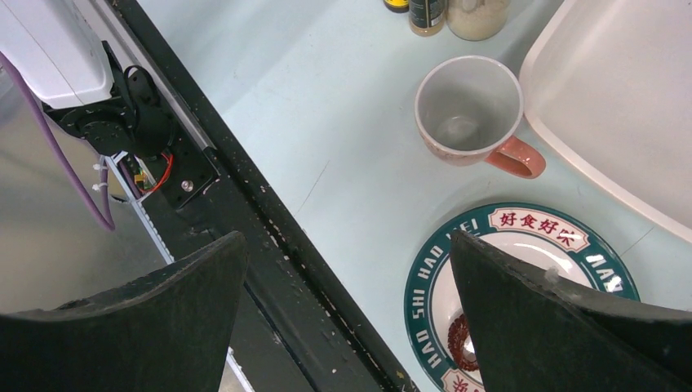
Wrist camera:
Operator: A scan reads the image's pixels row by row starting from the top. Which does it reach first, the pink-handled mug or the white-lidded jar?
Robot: the white-lidded jar
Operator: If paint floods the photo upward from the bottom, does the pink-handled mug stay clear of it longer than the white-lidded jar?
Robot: no
